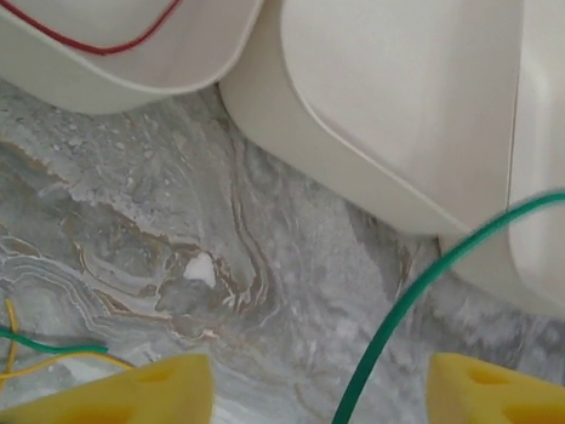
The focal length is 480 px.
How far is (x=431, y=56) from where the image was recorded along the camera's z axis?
1.502 ft

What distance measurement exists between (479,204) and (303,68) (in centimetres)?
18.3

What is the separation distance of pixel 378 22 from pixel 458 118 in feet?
0.385

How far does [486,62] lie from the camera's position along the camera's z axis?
44.0 cm

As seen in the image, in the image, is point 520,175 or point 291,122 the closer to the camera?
point 291,122

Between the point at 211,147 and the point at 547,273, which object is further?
the point at 547,273

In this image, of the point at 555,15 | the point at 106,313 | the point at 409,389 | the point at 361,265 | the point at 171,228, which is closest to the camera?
the point at 106,313

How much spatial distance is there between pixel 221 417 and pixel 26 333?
4.68 inches

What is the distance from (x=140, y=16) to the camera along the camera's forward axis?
0.847 ft

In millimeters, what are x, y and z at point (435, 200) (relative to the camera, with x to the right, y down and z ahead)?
(138, -10, 420)

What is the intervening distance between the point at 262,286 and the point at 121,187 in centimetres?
10.8

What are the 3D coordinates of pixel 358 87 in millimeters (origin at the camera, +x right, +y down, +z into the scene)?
(61, -101, 380)

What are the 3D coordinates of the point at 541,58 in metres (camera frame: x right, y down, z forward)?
(0.352, -0.209, 0.619)

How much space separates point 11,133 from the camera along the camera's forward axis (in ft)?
0.726

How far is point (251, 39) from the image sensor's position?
0.249 meters

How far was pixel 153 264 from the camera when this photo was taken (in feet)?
0.854

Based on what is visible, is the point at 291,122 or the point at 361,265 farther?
the point at 361,265

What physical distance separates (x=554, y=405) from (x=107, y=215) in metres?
0.221

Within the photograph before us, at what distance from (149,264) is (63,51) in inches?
5.02

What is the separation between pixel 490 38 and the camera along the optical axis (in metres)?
0.448

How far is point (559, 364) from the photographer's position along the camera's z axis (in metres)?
0.621

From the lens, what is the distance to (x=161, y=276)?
263mm

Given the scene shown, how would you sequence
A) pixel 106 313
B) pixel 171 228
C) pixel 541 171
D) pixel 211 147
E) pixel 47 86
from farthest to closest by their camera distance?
pixel 541 171 → pixel 211 147 → pixel 171 228 → pixel 106 313 → pixel 47 86
